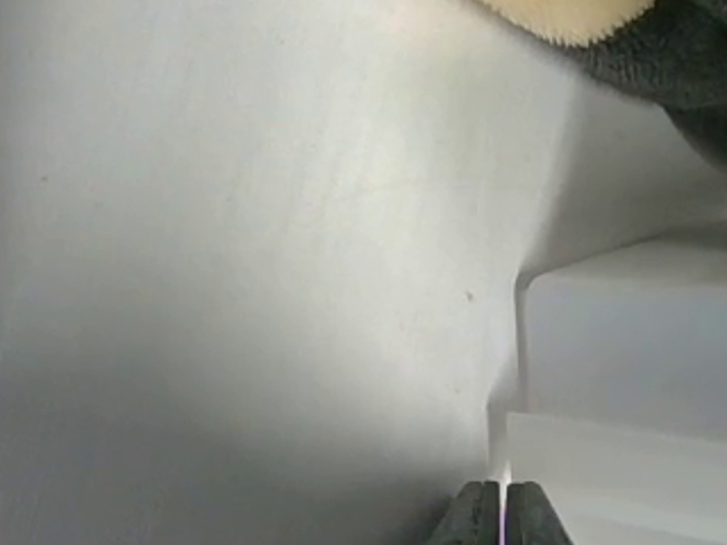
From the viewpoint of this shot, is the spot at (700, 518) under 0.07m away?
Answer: No.
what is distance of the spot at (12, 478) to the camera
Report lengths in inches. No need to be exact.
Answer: 4in or so.
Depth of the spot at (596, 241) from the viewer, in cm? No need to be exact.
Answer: It's about 17cm away.
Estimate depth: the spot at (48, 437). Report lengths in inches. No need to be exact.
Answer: Roughly 4in from the viewpoint.
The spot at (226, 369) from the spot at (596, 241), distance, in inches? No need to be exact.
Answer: ~3in
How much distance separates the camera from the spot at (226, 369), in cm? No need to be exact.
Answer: It's 12cm away.
